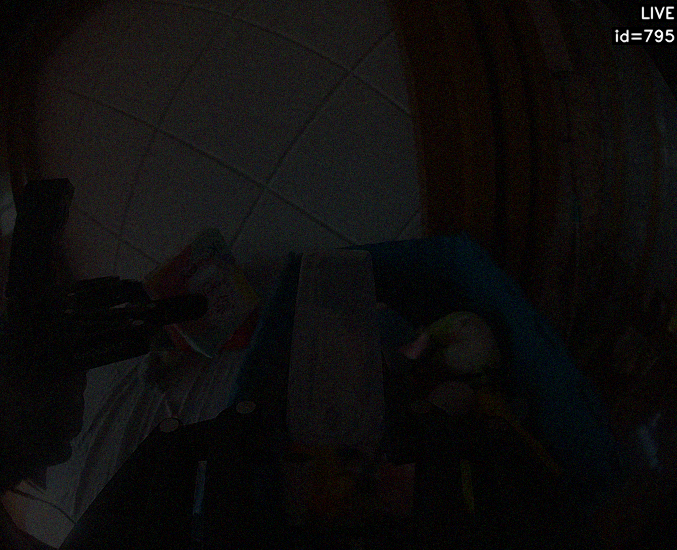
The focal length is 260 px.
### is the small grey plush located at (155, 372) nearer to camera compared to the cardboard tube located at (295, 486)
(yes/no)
no

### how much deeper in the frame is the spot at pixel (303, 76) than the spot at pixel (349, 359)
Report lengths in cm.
46.2 cm

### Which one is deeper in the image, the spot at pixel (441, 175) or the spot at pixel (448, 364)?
the spot at pixel (441, 175)

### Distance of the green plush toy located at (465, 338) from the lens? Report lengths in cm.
34.2 cm

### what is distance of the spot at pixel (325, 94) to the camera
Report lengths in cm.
59.2 cm

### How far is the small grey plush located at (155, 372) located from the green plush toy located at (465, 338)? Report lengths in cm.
85.8 cm

